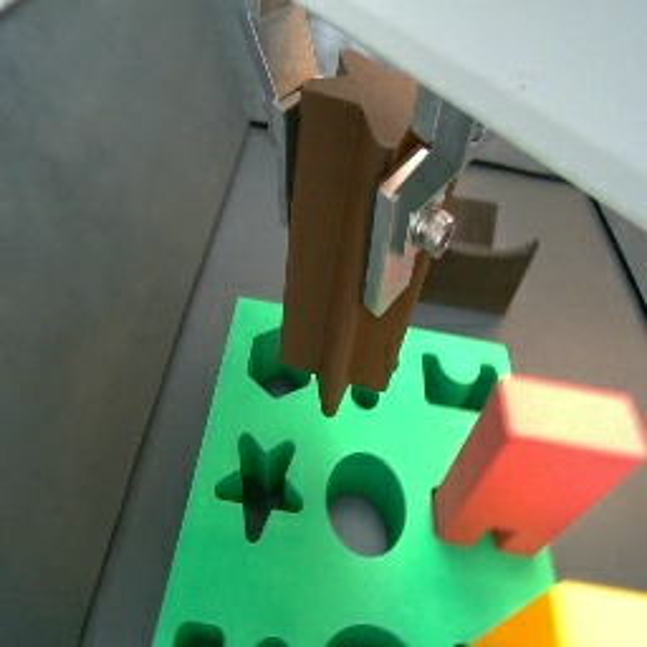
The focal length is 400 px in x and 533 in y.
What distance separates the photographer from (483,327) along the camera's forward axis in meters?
0.41

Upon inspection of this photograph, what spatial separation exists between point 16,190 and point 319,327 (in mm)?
249

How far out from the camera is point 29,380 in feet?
0.83

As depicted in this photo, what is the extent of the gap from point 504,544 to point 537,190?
1.455ft

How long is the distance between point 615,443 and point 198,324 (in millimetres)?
322

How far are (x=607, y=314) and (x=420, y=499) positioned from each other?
12.91 inches

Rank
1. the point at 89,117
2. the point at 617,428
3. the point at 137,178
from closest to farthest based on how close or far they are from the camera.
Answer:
the point at 617,428 < the point at 89,117 < the point at 137,178

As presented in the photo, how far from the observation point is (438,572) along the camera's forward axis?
0.24 meters

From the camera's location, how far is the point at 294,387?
35.3 cm

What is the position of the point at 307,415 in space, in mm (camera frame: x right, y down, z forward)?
(-6, 48, 283)

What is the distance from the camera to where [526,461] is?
18.2cm

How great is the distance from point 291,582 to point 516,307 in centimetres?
33.6

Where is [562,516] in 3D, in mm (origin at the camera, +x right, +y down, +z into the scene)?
(133, 77, 211)

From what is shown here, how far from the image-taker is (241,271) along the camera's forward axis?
42.1 centimetres

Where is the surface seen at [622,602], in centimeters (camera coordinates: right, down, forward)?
(10.9, 7.4, 14.0)

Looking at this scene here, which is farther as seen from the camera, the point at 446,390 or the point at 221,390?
the point at 446,390

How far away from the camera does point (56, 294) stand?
0.28 meters

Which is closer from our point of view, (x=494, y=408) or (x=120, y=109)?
(x=494, y=408)

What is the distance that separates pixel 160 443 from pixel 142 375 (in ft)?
0.14

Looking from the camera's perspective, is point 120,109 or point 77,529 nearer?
point 77,529

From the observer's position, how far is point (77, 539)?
0.827 feet

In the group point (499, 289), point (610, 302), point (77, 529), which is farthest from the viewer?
point (610, 302)

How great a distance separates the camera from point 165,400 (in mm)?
335
